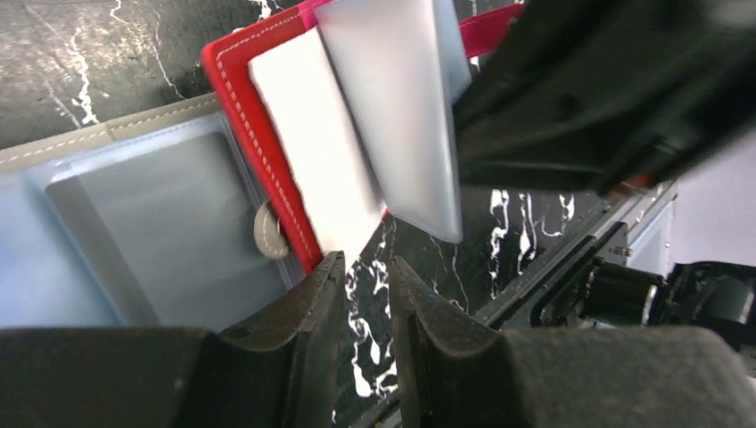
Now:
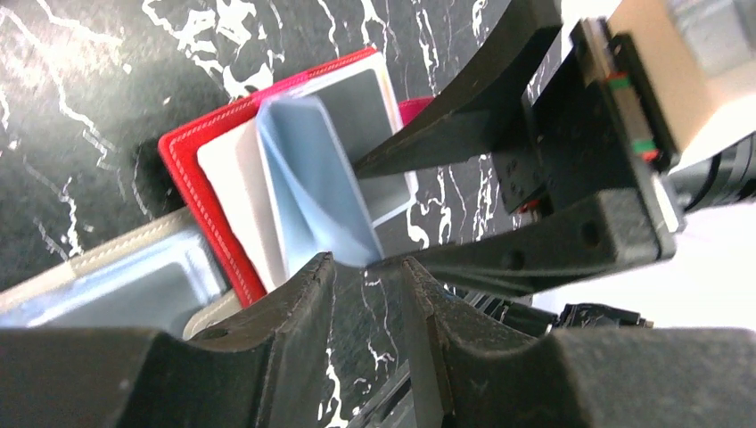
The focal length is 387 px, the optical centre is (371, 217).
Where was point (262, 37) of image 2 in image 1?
out of view
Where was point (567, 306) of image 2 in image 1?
[677, 266]
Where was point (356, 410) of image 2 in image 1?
hidden
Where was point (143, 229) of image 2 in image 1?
[168, 107]
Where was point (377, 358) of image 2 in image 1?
hidden
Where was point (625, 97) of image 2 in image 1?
out of view
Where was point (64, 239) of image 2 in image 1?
[76, 102]
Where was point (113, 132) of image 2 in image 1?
out of view
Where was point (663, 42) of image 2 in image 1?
out of view
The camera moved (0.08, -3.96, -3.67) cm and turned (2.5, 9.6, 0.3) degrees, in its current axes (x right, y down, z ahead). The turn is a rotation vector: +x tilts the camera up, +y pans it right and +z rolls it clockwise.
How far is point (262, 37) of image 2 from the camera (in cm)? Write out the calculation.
Same point in image 1: out of view, so can't triangulate
Depth: about 19.3 cm
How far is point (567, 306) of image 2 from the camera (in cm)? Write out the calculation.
Same point in image 1: (677, 266)
Lens distortion: small
Corrected for the turn = (677, 266) rotated by (-2.5, -9.6, -0.3) degrees = (585, 276)
Parallax in y = 276 - 306 = -30 px
Pixels from centre = 276 - 217 = 59 px
Depth = (focal length * move down - pixels from centre * move ahead) / parallax = (387 * (-3.96) - 59 * (-3.67)) / (-30) = (-1532.52 - (-216.53)) / (-30) = -1315.99 / (-30) = 43.9 cm
